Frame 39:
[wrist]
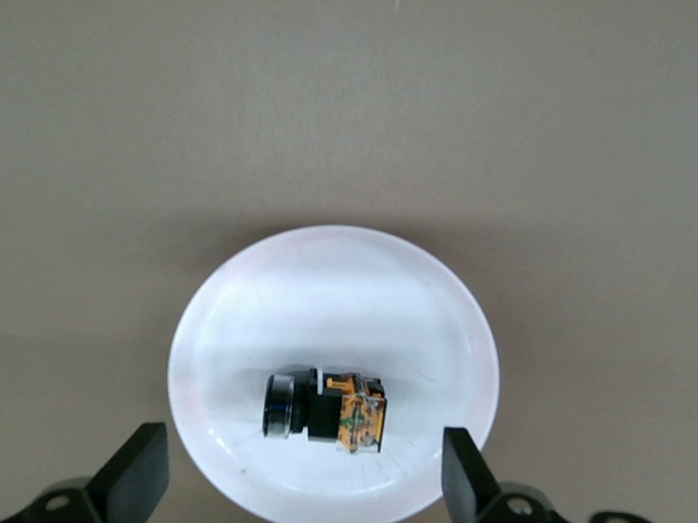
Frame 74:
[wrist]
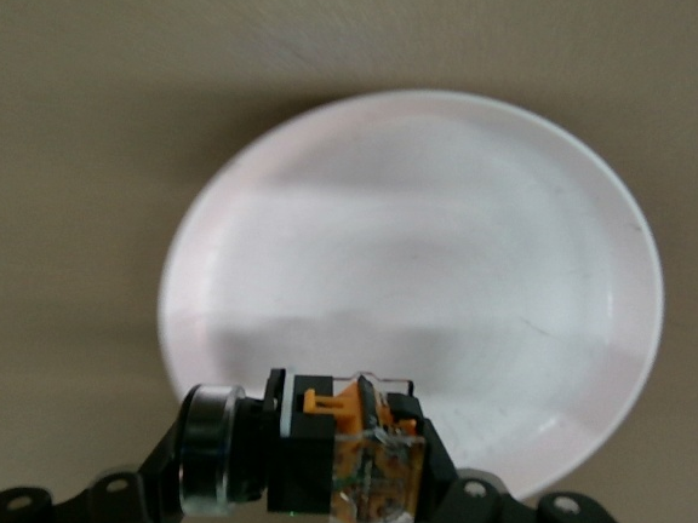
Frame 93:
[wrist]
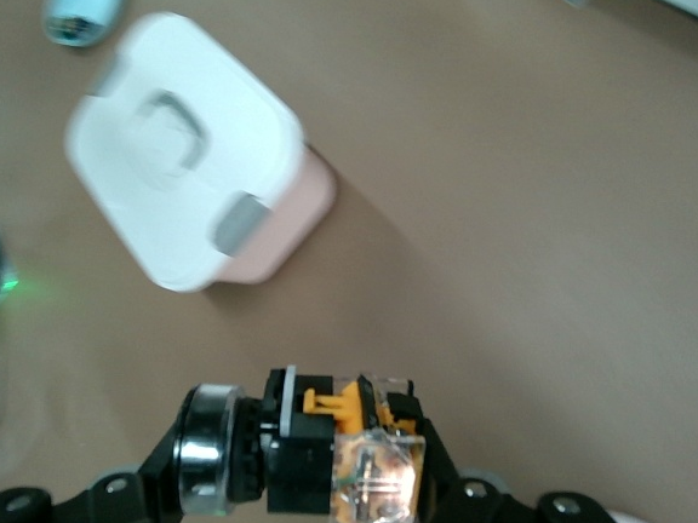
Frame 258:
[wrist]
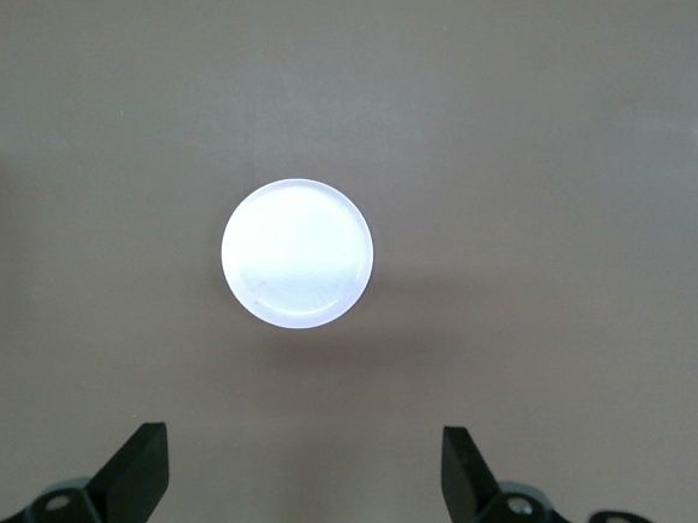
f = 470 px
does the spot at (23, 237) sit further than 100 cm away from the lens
No
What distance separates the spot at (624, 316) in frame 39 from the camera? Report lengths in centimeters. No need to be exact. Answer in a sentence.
The distance between the lens and the spot at (624, 316) in frame 39 is 28 cm.
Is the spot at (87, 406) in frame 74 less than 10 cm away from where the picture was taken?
No
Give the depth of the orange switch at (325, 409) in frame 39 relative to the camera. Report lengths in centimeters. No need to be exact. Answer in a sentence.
The orange switch at (325, 409) in frame 39 appears at a camera distance of 25 cm.
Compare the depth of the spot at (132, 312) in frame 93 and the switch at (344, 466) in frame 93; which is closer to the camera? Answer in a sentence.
When the spot at (132, 312) in frame 93 and the switch at (344, 466) in frame 93 are compared by distance to the camera, the closer is the switch at (344, 466) in frame 93.
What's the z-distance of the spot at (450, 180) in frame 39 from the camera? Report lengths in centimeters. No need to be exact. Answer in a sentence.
In camera coordinates, the spot at (450, 180) in frame 39 has a depth of 26 cm.
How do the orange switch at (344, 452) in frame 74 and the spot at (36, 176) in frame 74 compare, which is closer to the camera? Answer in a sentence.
Comparing how far the orange switch at (344, 452) in frame 74 and the spot at (36, 176) in frame 74 are from the camera, the nearer is the orange switch at (344, 452) in frame 74.
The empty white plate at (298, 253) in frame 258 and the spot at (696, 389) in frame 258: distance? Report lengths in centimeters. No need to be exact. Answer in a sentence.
A string stretched from the empty white plate at (298, 253) in frame 258 to the spot at (696, 389) in frame 258 would measure 57 cm.
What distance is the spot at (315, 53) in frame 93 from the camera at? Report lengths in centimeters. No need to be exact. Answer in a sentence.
Seen from the camera, the spot at (315, 53) in frame 93 lies at a depth of 67 cm.
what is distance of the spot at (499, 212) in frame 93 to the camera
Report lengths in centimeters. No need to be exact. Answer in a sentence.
The distance from the camera to the spot at (499, 212) in frame 93 is 53 cm.
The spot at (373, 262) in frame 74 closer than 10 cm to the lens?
No
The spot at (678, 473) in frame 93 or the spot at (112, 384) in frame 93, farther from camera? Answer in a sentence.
For the spot at (678, 473) in frame 93 versus the spot at (112, 384) in frame 93, the deeper object is the spot at (112, 384) in frame 93.
